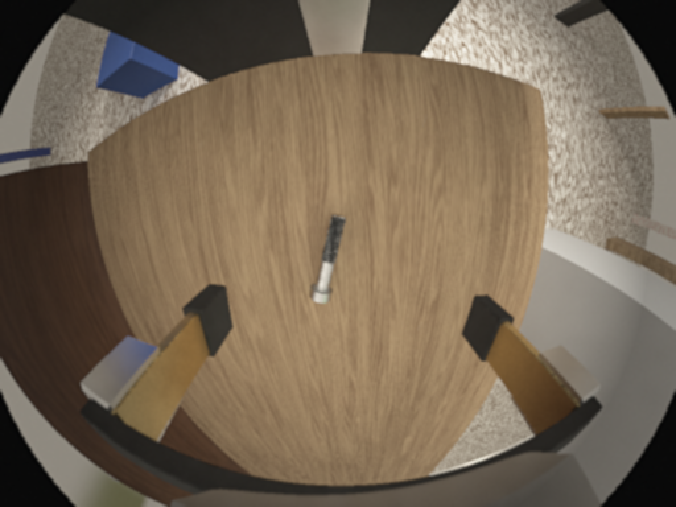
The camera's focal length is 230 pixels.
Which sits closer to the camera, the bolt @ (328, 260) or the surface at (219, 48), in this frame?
The bolt @ (328, 260).
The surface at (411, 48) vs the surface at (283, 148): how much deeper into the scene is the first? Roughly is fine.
Around 0.27 m.
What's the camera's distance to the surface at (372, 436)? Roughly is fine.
Around 0.37 m.
